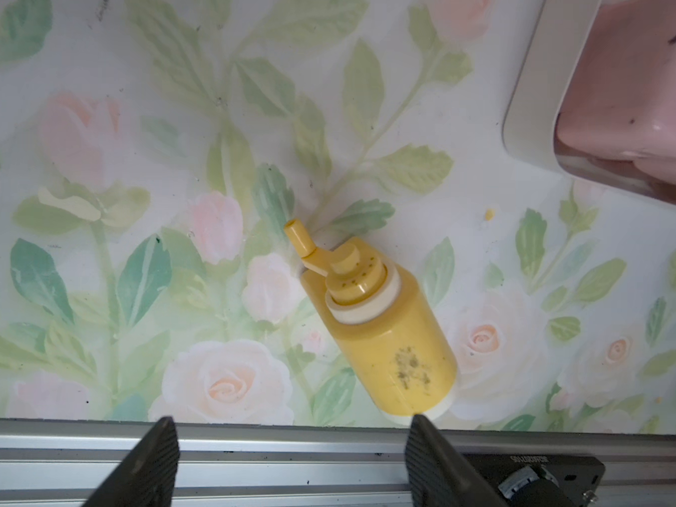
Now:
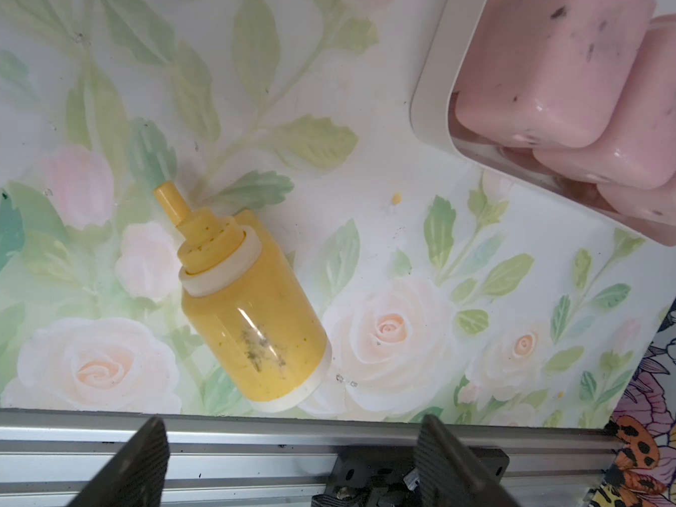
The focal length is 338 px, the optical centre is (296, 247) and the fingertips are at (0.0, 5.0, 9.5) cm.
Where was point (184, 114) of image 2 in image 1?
[301, 156]
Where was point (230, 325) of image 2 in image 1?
[384, 348]
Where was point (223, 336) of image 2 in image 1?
[377, 359]
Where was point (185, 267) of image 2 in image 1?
[334, 297]
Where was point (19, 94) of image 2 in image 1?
[172, 154]
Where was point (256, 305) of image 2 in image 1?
[407, 331]
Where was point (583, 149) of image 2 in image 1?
out of view
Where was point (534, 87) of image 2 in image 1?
[653, 109]
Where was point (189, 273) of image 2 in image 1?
[340, 303]
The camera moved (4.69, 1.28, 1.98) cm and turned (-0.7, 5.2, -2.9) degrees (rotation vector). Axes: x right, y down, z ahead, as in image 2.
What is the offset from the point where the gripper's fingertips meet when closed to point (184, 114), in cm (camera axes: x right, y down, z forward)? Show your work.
In image 1: (301, 156)
Lens distortion: small
Corrected for the turn = (301, 156) rotated by (0.7, -5.2, 2.9) degrees = (275, 151)
Shift in x = 275 − 184 = 91 px
Pixels from centre = 275 − 296 = -21 px
Depth = (focal length × move right − pixels from centre × move ahead) ÷ shift = (338 × 4.69 − (-21) × 1.98) ÷ 91 = (1585.22 − (-41.58)) ÷ 91 = 1626.8 ÷ 91 = 17.9 cm
Right of the camera ≈ -5.9 cm
Down from the camera ≈ -6.6 cm
Offset = (right, down, depth) − fingertips = (-5.9, -6.6, 17.9) − (0.0, 5.0, 9.5) = (-5.9, -11.6, 8.4) cm
If I closed now, would that point be between the fingertips? no
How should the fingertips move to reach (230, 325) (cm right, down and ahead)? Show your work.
In image 1: (384, 348)
Lens distortion: small
Corrected for the turn = (384, 348) rotated by (0.7, -5.2, 2.9) degrees = (347, 345)
Shift in x = 347 − 230 = 117 px
Pixels from centre = 347 − 296 = 51 px
Depth = (focal length × move right − pixels from centre × move ahead) ÷ shift = (338 × 4.69 − 51 × 1.98) ÷ 117 = (1585.22 − 100.98) ÷ 117 = 1484.24 ÷ 117 = 12.7 cm
Right of the camera ≈ -2.5 cm
Down from the camera ≈ 2.7 cm
Offset = (right, down, depth) − fingertips = (-2.5, 2.7, 12.7) − (0.0, 5.0, 9.5) = (-2.5, -2.3, 3.2) cm
If I closed now, would that point be between the fingertips? no
